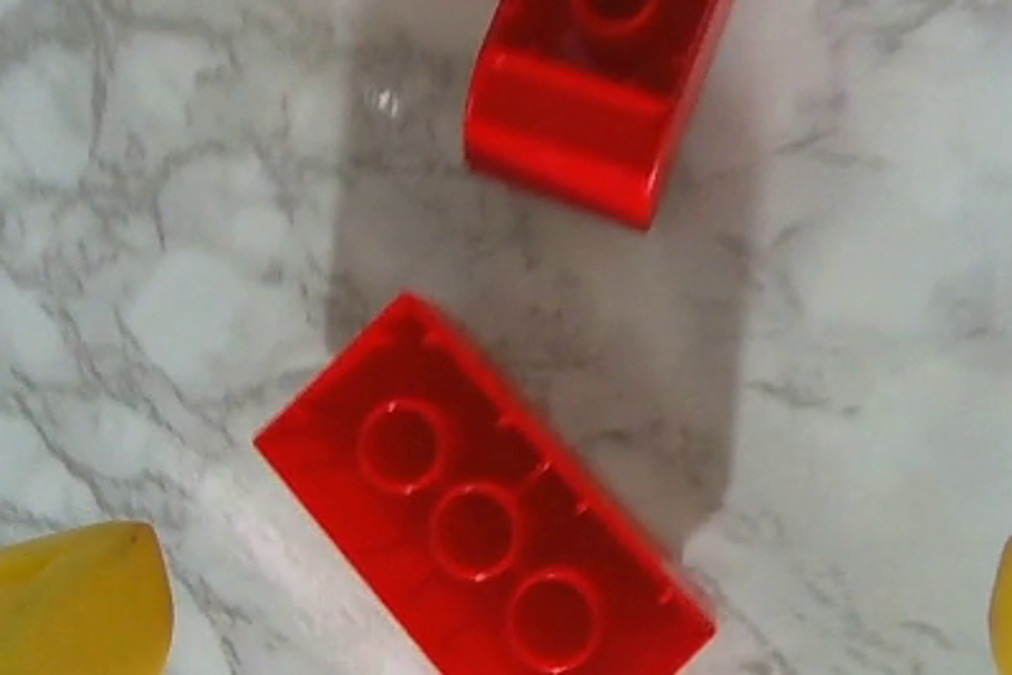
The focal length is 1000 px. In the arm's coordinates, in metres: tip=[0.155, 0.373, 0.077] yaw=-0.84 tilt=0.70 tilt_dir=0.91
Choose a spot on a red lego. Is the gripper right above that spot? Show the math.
Red lego: at (517, 575)
Where the gripper would land: (632, 543)
Gap right in the image ≈ -0.016 m
Gap up in the image ≈ -0.004 m
Image right, in the arm's axes = (cos(yaw), sin(yaw)) = (cos(-0.84), sin(-0.84)) = (0.667, -0.745)
Image up, in the arm's axes = (-sin(yaw), cos(yaw)) = (0.745, 0.667)
Move = gap right · image right + gap up · image up = -0.016 · (0.667, -0.745) + (-0.004) · (0.745, 0.667) = (-0.014, 0.009) m
New position = tip + move = (0.155, 0.373) + (-0.014, 0.009) = (0.141, 0.382) m
Length of the move = √((-0.014)² + 0.009²) = 0.017 m
Lined up (within 0.02 m)? 0.017 < 0.02, so yes
